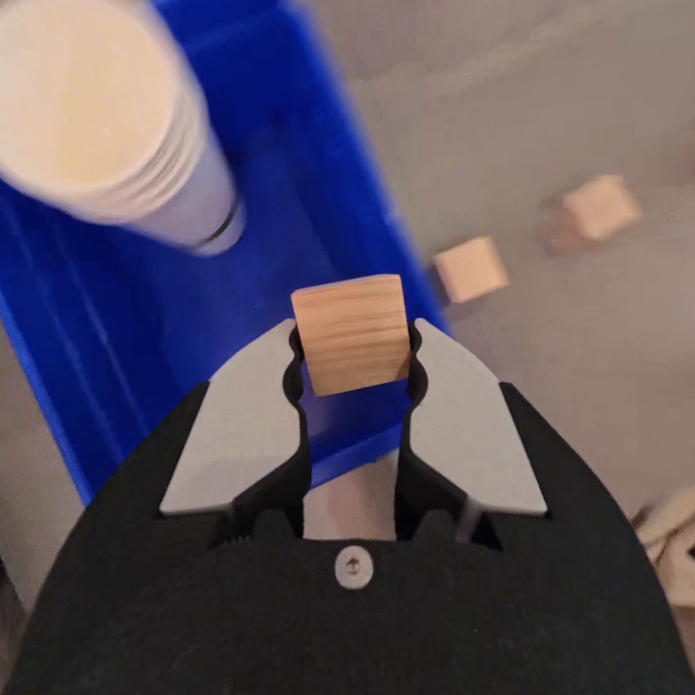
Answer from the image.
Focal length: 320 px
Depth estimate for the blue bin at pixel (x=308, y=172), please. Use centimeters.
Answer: 27.0
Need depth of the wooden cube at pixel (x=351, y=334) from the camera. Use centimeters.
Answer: 11.3
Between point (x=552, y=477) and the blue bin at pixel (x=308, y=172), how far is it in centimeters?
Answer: 28.1
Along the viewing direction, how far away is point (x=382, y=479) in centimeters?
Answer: 27.2
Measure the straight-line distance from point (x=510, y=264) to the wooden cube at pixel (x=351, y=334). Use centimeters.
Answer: 21.9
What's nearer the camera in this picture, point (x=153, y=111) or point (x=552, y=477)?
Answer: point (x=552, y=477)
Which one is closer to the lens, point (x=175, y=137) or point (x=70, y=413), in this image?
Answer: point (x=175, y=137)
